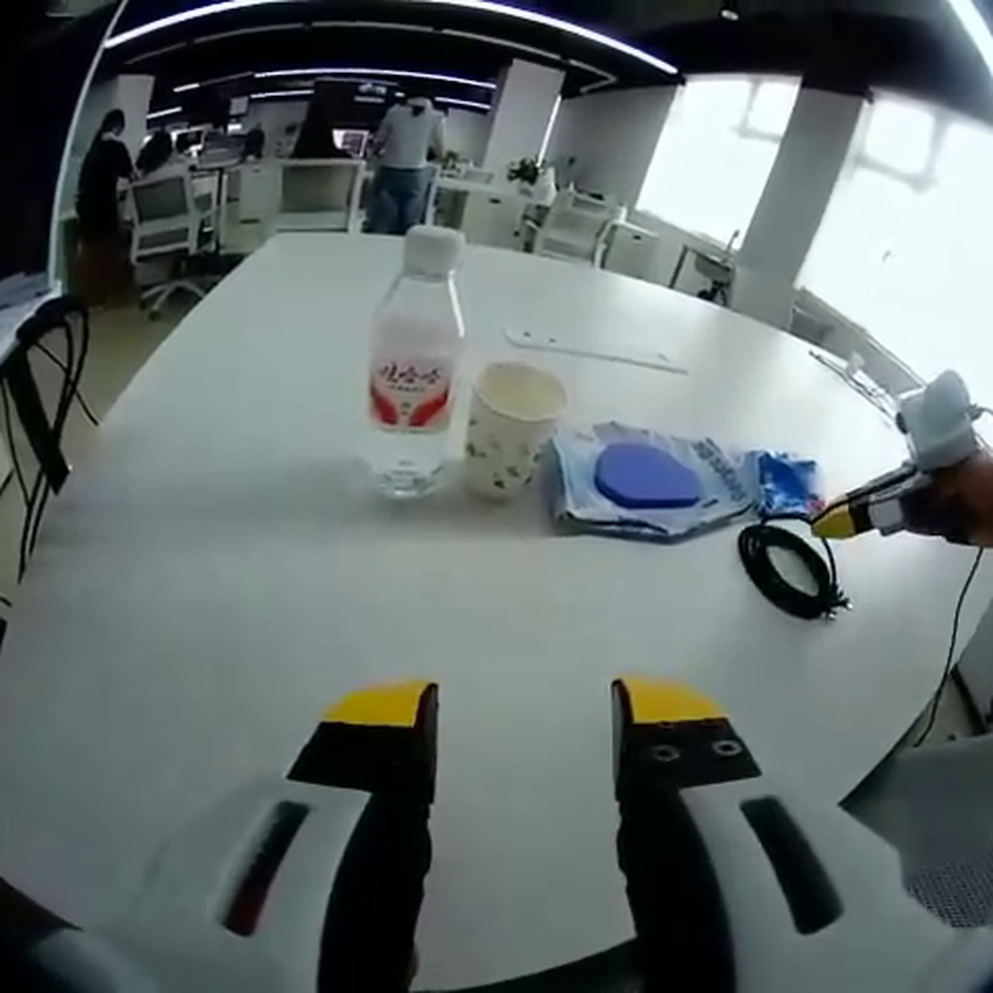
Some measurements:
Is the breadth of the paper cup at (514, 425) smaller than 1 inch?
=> No.
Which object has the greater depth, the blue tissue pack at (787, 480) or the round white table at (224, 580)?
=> The blue tissue pack.
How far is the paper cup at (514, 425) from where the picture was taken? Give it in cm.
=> 26.2 centimetres.
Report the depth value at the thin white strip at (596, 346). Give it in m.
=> 0.596 metres.
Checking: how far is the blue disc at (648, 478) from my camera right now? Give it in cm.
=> 36.3 centimetres.
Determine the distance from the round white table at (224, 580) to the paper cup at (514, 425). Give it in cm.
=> 19.9 centimetres.
